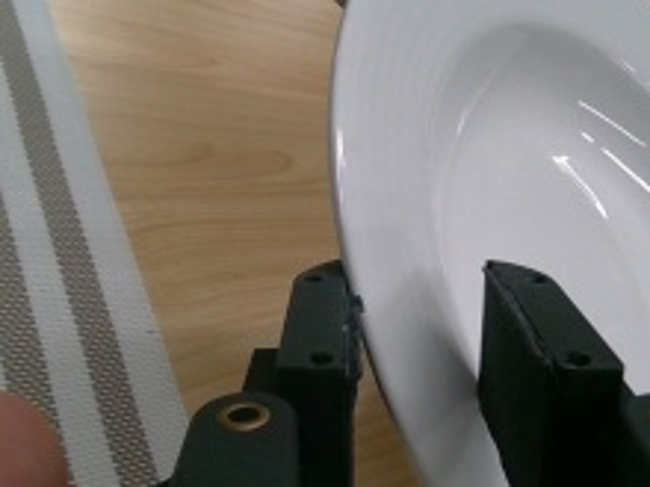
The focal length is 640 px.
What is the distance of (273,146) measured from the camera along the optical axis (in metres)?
0.315

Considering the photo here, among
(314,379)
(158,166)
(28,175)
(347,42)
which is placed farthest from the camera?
(158,166)

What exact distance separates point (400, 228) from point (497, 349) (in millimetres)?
27

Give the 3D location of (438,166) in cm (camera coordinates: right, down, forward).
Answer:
(2.8, -1.8, 15.5)

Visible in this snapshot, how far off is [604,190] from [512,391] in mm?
138

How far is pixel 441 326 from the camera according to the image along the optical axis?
10.4 centimetres

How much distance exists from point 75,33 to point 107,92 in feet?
0.113

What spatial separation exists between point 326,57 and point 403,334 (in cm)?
32.8

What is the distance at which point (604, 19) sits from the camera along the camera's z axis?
0.194 metres

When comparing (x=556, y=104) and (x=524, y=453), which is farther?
(x=556, y=104)

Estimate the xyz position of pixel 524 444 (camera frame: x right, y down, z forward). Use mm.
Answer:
(26, 26, 79)

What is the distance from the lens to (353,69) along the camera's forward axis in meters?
0.115

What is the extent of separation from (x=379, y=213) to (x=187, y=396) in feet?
0.424

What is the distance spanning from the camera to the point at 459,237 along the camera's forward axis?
0.520 ft

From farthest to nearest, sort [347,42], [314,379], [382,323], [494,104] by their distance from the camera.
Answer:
[494,104] > [347,42] > [382,323] > [314,379]

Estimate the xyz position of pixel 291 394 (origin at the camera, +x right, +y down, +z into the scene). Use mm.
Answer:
(-4, 18, 74)

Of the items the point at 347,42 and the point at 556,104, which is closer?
the point at 347,42

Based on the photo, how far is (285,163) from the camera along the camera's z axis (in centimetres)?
31.2

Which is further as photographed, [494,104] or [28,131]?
[28,131]

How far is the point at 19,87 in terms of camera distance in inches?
9.92

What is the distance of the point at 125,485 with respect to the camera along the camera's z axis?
180 millimetres

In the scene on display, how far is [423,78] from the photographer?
0.137 meters

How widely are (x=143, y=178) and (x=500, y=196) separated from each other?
0.477 ft
